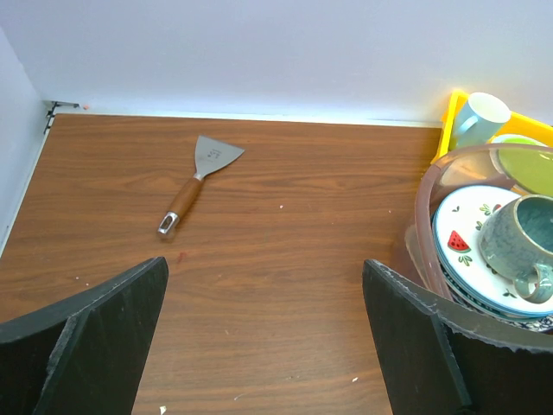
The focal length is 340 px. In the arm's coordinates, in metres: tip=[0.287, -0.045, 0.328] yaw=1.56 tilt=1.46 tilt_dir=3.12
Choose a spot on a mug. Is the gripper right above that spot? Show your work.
Mug: at (515, 238)
Spot straight below the gripper: (238, 381)
Error right in the picture ≈ 0.321 m
Error up in the picture ≈ 0.139 m
Picture right, in the arm's axes = (cos(yaw), sin(yaw)) = (cos(1.56), sin(1.56)) = (0.011, 1.000)
Picture up, in the arm's axes = (-sin(yaw), cos(yaw)) = (-1.000, 0.011)
Move = error right × picture right + error up × picture up = 0.321 × (0.011, 1.000) + 0.139 × (-1.000, 0.011) = (-0.135, 0.323) m
Target = tip + move = (0.287, -0.045) + (-0.135, 0.323) = (0.152, 0.278) m
Length of the move = √((-0.135)² + 0.323²) = 0.350 m
Lined up (within 0.02 m)? 0.350 ≥ 0.02, so no
